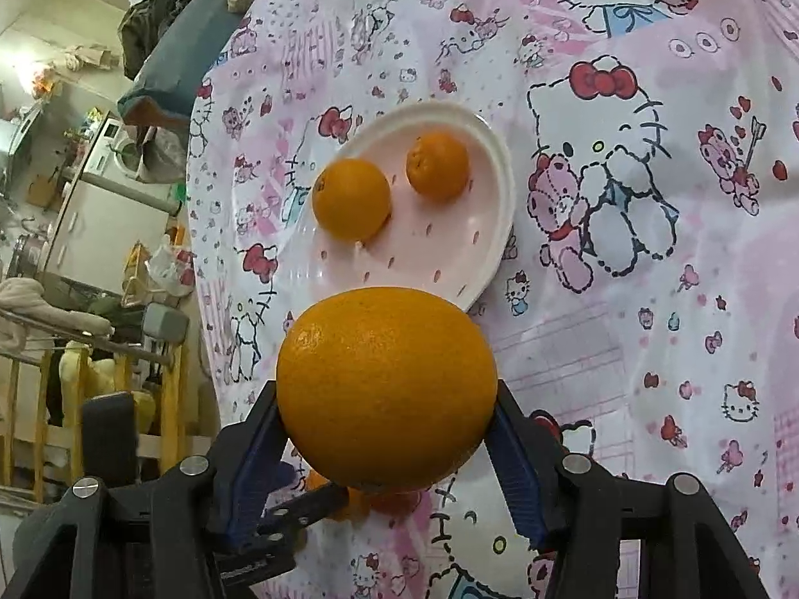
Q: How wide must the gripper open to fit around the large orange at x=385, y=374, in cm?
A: 5.8
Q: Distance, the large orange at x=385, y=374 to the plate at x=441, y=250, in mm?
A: 180
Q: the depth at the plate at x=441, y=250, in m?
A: 0.261
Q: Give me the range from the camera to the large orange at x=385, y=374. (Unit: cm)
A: 9.1
